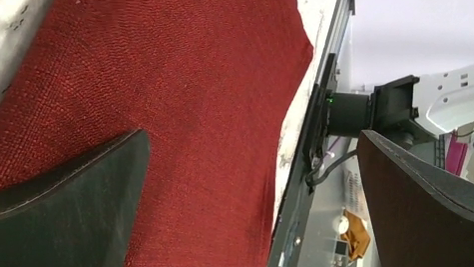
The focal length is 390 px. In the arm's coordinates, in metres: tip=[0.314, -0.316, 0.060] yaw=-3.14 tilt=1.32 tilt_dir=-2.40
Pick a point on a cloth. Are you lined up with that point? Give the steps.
Cloth: pixel (172, 35)
Spot straight below the gripper: (155, 130)
Error right in the picture: about 0.014 m
Error up in the picture: about 0.038 m
Picture right, in the arm's axes = (cos(yaw), sin(yaw)) = (cos(-3.14), sin(-3.14)) = (-1.000, -0.002)
Picture up, in the arm's axes = (-sin(yaw), cos(yaw)) = (0.002, -1.000)
Move = error right * picture right + error up * picture up = 0.014 * (-1.000, -0.002) + 0.038 * (0.002, -1.000) = (-0.014, -0.038) m
Goal = tip + move = (0.314, -0.316) + (-0.014, -0.038) = (0.300, -0.354) m
Length of the move = sqrt((-0.014)^2 + (-0.038)^2) = 0.040 m
Lined up (within 0.02 m)? 0.040 >= 0.02, so no
